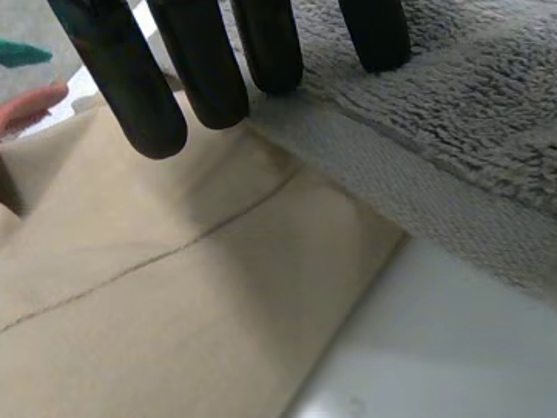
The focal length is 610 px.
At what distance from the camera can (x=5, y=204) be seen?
20.7 centimetres

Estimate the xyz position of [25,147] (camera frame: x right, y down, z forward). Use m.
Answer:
(-0.084, -0.021, 0.211)

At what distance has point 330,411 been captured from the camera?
11.9 cm

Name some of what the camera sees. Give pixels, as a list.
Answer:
- beige cloth [131,360]

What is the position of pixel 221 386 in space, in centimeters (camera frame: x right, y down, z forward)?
(-1.1, 3.6, 12.7)

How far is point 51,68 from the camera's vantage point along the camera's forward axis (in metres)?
0.615

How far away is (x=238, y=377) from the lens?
0.418 ft

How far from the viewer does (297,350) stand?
0.128 m

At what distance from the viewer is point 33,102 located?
0.262 meters

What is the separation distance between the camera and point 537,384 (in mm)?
99

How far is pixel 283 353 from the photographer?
0.129 metres
